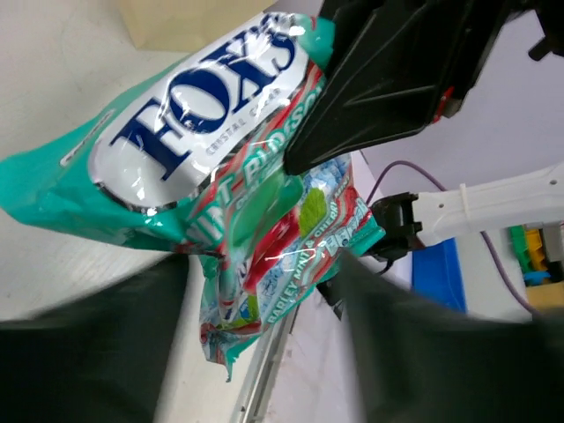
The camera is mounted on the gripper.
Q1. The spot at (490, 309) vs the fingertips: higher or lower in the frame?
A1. lower

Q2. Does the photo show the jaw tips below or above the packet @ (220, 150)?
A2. below

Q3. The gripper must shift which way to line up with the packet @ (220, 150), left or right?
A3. left

